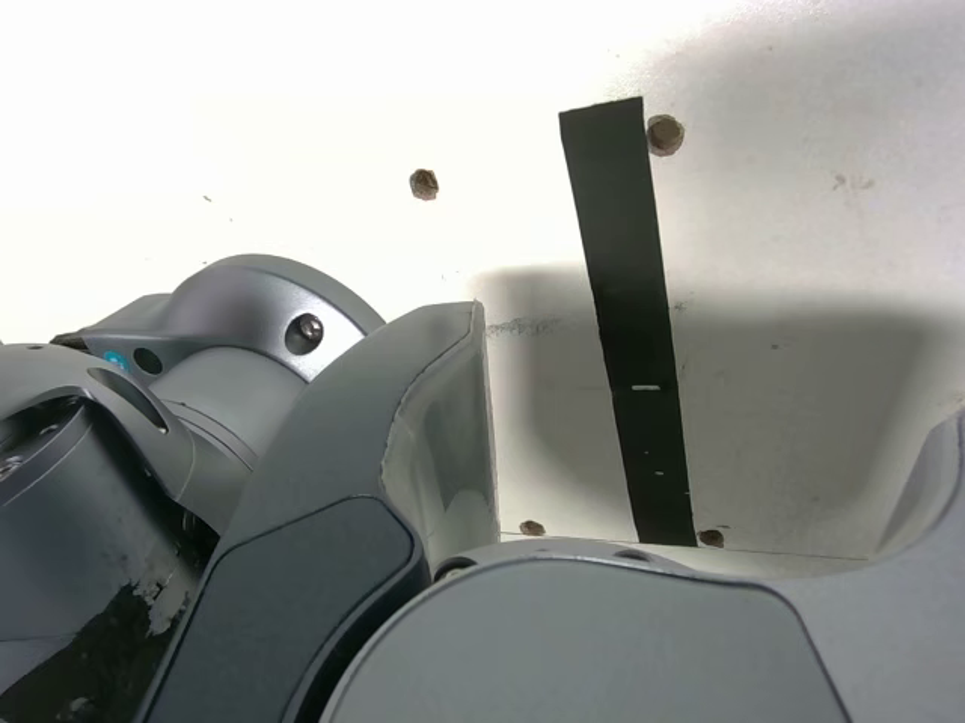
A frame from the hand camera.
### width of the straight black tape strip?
About 2.0 centimetres

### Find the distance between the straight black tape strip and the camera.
About 16.6 centimetres

